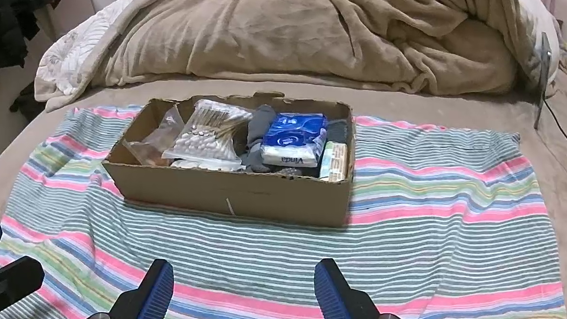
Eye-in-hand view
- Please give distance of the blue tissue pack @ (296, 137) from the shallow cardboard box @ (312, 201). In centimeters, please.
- Roughly 6.7 cm.
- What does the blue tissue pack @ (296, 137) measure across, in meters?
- It's about 0.061 m across.
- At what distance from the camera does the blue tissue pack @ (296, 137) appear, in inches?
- Maybe 10.7 in.
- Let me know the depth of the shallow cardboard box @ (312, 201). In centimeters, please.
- Roughly 24.2 cm.
